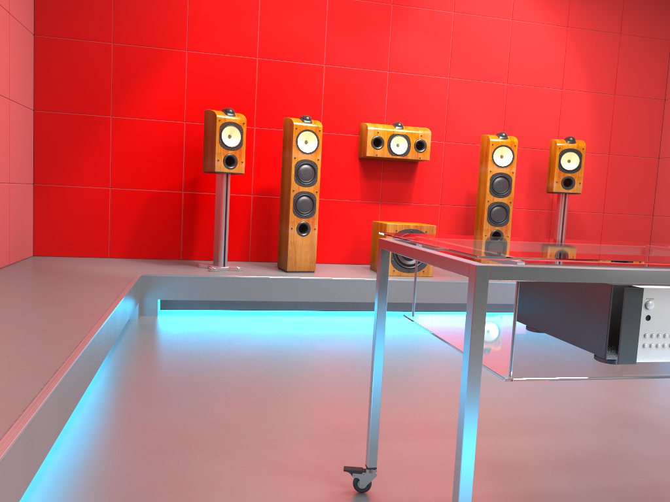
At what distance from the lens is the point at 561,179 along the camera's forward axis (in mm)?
4278

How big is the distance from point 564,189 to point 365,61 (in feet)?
5.79

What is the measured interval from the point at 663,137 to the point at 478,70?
5.90ft

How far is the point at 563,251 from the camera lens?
1145 mm

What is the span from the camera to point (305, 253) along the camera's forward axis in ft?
12.8

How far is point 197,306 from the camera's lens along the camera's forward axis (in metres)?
3.74

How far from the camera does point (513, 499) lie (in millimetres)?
1535

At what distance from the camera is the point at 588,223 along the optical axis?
4.97 metres

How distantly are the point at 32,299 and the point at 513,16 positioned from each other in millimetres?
4028

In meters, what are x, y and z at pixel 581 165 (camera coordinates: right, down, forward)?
(1.81, -0.63, 4.25)

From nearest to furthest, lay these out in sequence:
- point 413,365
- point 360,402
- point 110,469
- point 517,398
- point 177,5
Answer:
point 110,469 < point 360,402 < point 517,398 < point 413,365 < point 177,5

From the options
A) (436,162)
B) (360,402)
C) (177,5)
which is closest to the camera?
(360,402)

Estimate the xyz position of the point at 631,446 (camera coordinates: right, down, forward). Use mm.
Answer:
(981, 649, 1923)

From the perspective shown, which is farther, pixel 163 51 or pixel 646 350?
pixel 163 51

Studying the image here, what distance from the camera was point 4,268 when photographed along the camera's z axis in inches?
134

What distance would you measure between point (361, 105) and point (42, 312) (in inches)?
112

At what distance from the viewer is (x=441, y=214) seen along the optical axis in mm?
4667

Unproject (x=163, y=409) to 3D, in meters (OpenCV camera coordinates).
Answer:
(-0.60, 0.56, 2.03)

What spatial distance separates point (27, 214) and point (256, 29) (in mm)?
2050

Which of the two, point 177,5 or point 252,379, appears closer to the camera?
point 252,379

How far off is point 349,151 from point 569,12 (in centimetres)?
217

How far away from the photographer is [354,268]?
428 cm

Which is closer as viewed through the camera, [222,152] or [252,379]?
[252,379]
